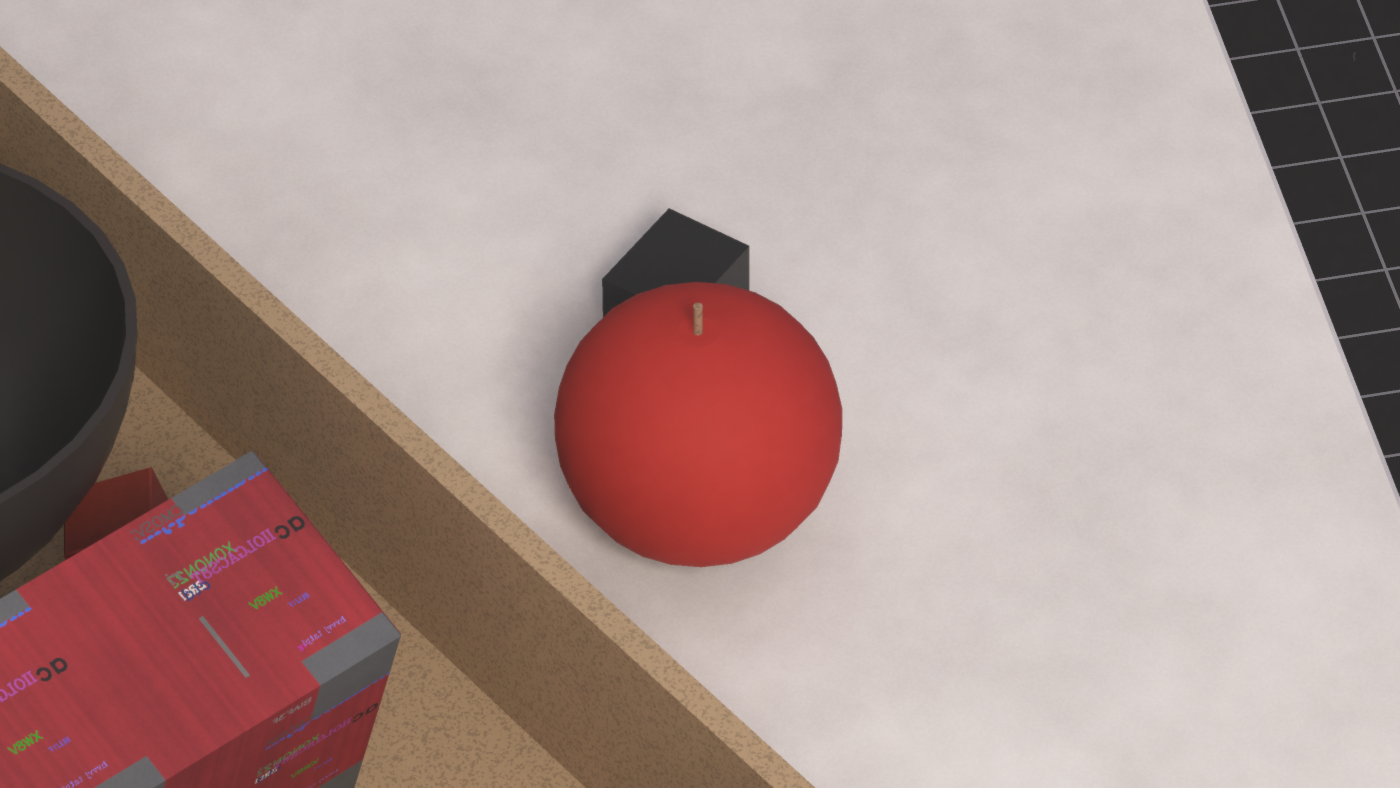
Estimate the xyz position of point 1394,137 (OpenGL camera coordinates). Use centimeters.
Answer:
(34.1, 12.6, -308.2)

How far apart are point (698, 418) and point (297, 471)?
0.399ft

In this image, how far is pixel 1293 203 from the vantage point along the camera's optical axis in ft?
10.01

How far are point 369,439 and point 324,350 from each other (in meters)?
0.03

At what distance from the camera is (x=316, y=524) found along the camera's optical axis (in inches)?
69.00

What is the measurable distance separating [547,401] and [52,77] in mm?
202

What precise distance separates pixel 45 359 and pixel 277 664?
0.16m

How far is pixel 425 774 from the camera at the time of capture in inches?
66.79

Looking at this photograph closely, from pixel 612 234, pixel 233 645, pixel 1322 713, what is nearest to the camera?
pixel 233 645

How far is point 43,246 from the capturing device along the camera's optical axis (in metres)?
1.72

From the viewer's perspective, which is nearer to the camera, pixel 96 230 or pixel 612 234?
pixel 96 230

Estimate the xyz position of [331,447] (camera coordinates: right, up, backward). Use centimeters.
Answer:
(-10.1, -1.5, -171.8)

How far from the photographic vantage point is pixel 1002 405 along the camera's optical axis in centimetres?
179.4

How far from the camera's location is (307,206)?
1850 mm

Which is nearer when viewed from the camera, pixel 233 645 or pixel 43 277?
pixel 233 645

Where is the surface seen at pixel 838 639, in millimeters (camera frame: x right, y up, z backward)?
(38, -68, -1733)

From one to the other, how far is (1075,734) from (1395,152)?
1.40 meters

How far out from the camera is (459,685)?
1.72 m

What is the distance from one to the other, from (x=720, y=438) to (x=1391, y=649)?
7.74 inches

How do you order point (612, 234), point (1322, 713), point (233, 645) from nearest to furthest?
1. point (233, 645)
2. point (1322, 713)
3. point (612, 234)

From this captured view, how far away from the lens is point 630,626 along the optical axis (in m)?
1.64

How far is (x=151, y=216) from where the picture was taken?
174.2 cm
